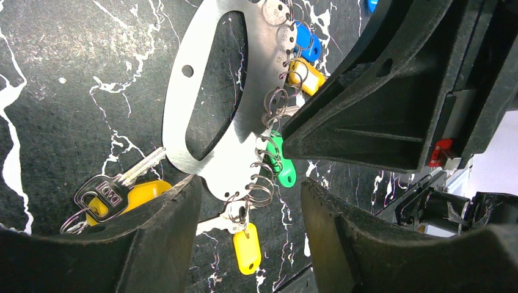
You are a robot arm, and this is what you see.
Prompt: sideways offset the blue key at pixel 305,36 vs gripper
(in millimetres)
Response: It's 45 mm to the right.

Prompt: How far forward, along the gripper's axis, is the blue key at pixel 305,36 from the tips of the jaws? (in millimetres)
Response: Still 130 mm.

